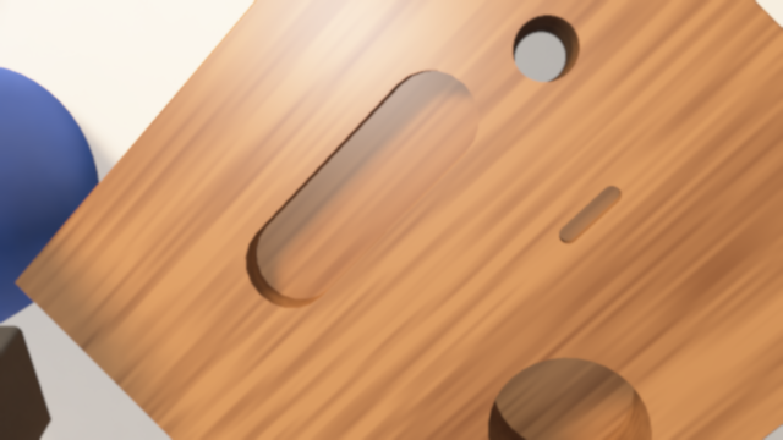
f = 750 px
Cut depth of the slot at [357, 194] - 0.8 cm
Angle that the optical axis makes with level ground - 76°
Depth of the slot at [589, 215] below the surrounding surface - 0.4 cm
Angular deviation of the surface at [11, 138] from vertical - 3°
